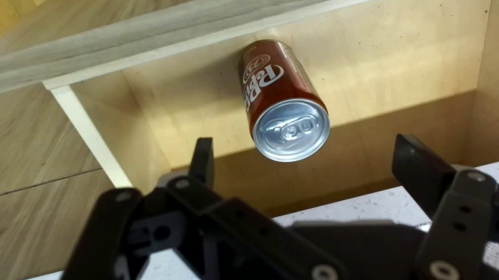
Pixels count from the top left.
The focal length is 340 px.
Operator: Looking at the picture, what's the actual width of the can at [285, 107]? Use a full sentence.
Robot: The true width of the can at [285, 107] is 5.1 cm.
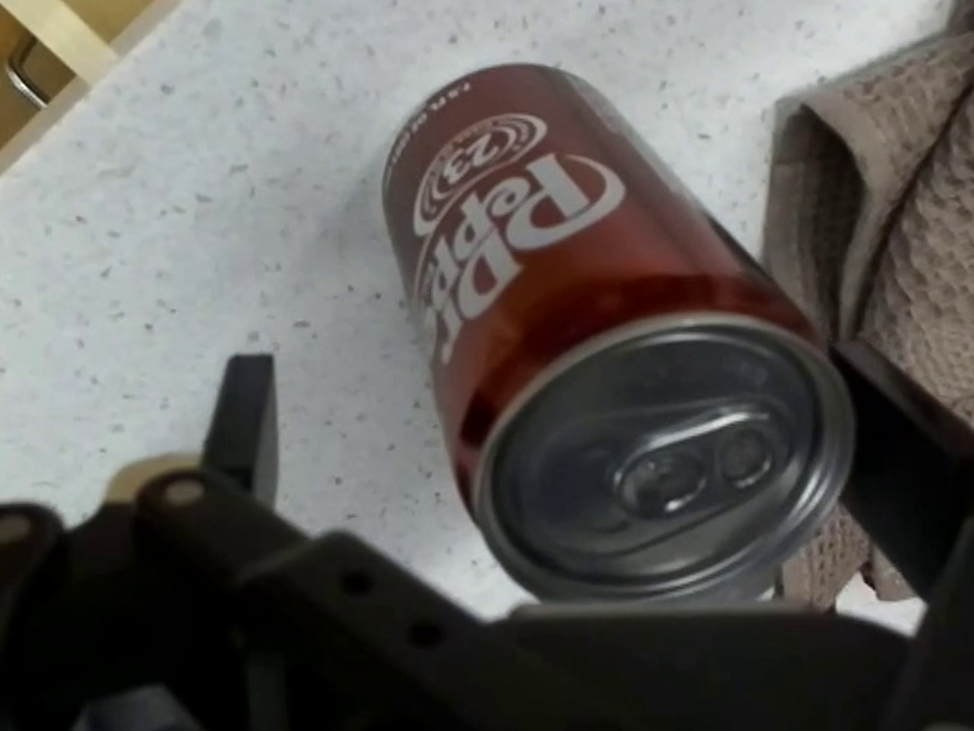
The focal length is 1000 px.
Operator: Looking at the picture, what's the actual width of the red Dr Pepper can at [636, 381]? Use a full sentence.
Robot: The true width of the red Dr Pepper can at [636, 381] is 5.2 cm.
